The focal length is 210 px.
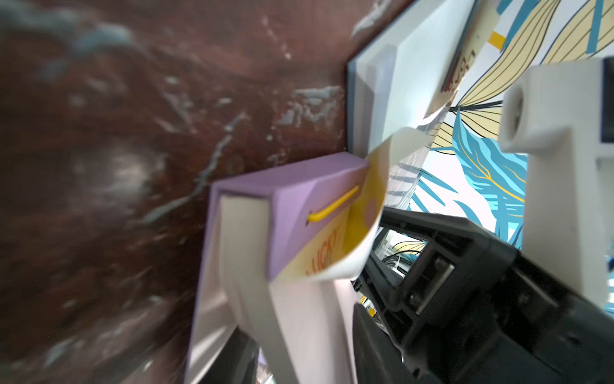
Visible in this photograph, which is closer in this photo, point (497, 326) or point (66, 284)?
point (66, 284)

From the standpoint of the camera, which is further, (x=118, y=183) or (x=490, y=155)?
(x=490, y=155)

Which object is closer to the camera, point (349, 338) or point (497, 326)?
point (497, 326)

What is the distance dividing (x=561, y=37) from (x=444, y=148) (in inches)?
9.12

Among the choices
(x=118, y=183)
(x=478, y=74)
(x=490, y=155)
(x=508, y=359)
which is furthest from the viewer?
(x=490, y=155)

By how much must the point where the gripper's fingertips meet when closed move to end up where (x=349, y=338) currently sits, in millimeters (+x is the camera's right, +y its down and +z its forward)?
(20, 12, 3)

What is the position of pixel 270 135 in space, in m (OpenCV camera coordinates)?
(-0.012, -0.018, 0.073)

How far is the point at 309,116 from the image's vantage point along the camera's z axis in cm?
8.5

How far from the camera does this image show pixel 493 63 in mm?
403

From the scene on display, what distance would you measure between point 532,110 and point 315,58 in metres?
0.089

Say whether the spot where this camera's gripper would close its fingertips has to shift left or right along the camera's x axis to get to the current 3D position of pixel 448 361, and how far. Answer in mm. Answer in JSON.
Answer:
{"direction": "right", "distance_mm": 57}

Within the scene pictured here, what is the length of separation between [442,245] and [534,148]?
0.055 m

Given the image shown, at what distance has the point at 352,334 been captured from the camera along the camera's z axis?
0.300ft

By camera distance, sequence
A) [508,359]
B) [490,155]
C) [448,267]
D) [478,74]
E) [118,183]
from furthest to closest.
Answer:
[490,155]
[478,74]
[448,267]
[508,359]
[118,183]

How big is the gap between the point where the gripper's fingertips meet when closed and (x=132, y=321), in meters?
0.062

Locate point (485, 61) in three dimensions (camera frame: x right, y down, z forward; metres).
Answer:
(0.343, -0.231, 0.408)

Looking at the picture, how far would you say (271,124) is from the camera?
72 millimetres

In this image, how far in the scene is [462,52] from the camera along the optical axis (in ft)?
0.548

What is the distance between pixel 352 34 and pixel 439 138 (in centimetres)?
53.0

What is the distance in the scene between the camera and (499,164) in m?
0.458

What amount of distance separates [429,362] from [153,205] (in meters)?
0.110

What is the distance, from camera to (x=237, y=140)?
6.3cm

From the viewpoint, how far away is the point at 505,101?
0.106m

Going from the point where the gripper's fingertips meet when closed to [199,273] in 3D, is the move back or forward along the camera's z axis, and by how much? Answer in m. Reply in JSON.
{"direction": "back", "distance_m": 0.020}

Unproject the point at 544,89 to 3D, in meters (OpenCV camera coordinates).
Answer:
(0.094, -0.038, 0.085)

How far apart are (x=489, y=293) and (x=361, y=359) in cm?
6.2

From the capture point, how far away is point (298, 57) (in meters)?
0.068
